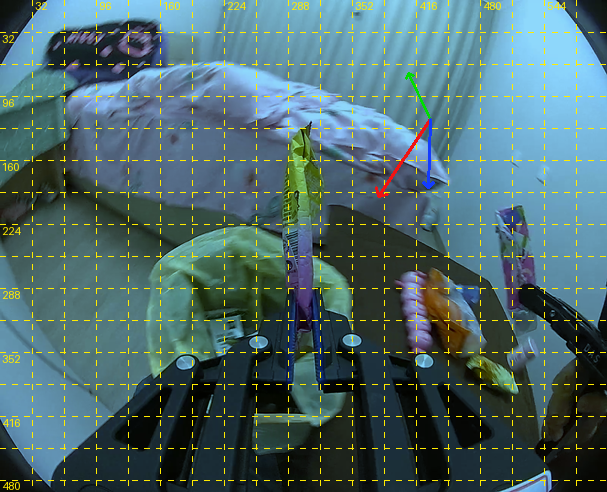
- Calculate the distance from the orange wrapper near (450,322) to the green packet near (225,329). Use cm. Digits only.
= 33.8
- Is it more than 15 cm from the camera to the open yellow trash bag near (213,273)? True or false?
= true
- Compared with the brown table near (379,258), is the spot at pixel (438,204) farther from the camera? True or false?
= true
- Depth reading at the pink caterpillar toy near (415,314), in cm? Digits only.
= 27.8
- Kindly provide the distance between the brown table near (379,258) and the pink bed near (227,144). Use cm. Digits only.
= 49.0
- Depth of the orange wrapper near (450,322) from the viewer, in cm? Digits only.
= 26.0
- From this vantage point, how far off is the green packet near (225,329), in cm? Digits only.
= 33.6
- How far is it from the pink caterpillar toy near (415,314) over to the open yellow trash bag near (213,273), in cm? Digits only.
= 28.0
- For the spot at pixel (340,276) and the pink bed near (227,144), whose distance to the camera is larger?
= pink bed near (227,144)
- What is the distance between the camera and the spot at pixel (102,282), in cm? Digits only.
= 66.0
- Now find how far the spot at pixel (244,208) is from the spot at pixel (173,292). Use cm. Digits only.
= 46.5
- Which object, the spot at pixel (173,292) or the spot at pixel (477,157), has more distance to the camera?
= spot at pixel (477,157)
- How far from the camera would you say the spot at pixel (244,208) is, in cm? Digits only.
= 67.2
